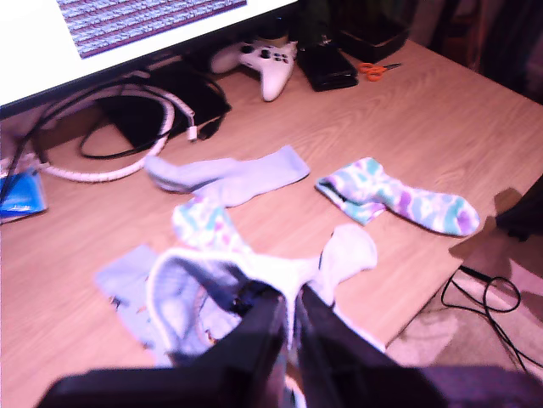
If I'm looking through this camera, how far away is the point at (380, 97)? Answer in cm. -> About 65.1 centimetres
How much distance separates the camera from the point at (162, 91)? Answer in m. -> About 0.616 metres
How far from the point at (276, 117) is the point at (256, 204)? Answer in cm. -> About 18.9 centimetres
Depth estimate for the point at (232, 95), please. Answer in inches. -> About 25.4 inches
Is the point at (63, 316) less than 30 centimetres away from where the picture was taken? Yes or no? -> No
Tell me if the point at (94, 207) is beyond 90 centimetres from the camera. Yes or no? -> No
